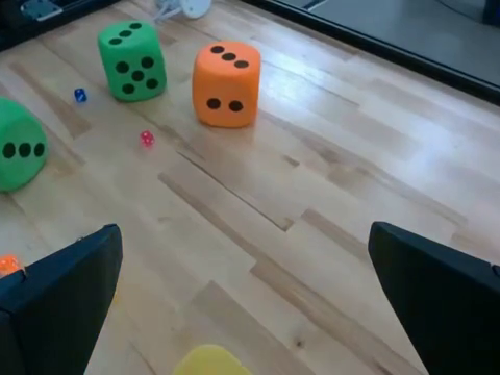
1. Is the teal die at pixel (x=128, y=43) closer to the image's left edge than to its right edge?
yes
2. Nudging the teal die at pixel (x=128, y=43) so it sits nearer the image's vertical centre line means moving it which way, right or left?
right
